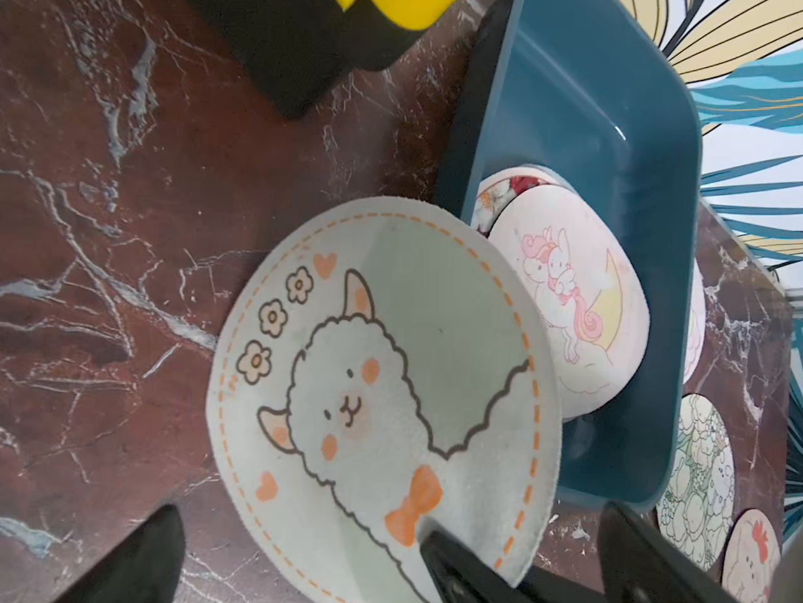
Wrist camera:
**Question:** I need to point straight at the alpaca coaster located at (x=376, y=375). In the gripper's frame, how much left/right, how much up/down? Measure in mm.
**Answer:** The sideways and vertical offset from the gripper's axis to the alpaca coaster located at (x=376, y=375) is 6 millimeters to the left and 26 millimeters down.

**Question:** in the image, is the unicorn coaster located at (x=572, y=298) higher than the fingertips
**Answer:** Yes.

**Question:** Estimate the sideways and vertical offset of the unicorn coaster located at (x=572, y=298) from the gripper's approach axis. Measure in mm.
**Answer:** The in-plane displacement from the gripper axis to the unicorn coaster located at (x=572, y=298) amounts to 150 millimeters to the right and 80 millimeters down.

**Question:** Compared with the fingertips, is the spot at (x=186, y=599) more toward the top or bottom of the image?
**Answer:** The spot at (x=186, y=599) is closer to the bottom edge than the fingertips.

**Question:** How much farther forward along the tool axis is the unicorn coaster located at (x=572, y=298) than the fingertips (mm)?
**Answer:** 240 millimeters from the fingertips.

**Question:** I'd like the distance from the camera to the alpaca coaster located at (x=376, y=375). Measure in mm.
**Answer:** Roughly 178 millimeters from the viewpoint.

